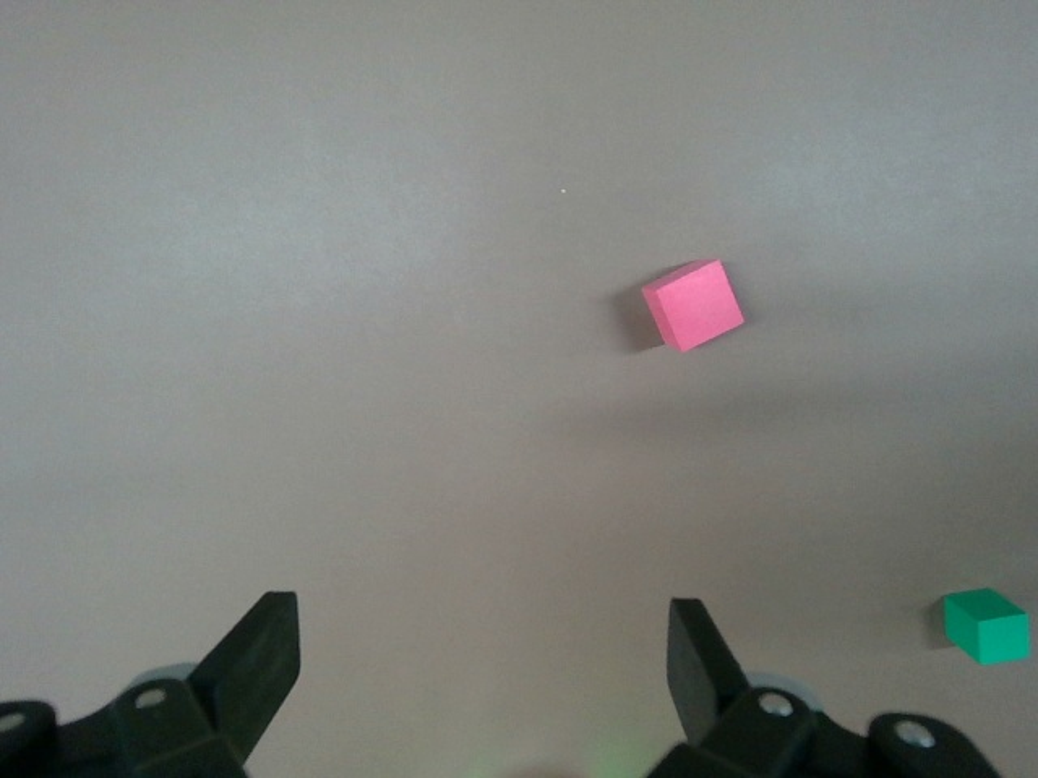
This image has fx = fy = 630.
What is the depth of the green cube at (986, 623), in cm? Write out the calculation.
Real span: about 7.1 cm
Edges: (982, 589), (992, 661)
Apparent span = sqrt((992 - 982)^2 + (661 - 589)^2) = 73 px
Depth = focal length * real span / apparent span = 630 * 7.1 / 73 = 61.3 cm
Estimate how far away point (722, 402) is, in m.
0.61
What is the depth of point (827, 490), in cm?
63.1
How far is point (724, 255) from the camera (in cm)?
58.2
